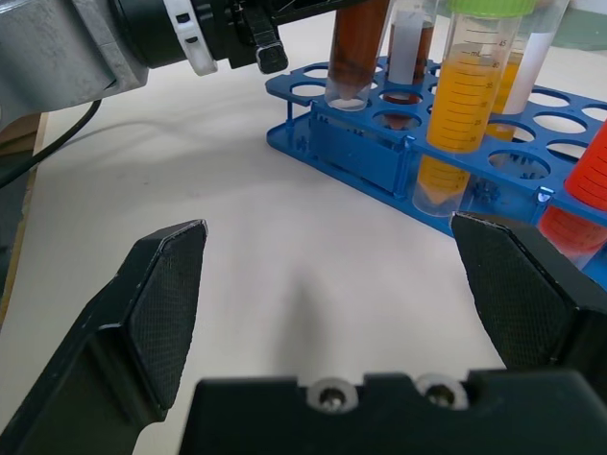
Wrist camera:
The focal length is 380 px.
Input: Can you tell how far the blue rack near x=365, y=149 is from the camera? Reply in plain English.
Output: Looks like 21.7 centimeters.
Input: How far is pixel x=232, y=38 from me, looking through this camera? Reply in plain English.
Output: It's about 17.3 centimeters away.
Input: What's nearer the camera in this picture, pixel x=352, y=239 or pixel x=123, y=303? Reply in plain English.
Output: Pixel x=123, y=303 is closest.
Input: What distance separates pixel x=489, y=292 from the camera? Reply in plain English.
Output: Around 8.6 centimeters.
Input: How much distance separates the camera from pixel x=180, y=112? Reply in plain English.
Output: About 32.0 centimeters from the camera.
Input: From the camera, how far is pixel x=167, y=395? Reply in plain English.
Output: Estimated at 7.1 centimeters.
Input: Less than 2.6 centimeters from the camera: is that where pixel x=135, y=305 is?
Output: Nope.
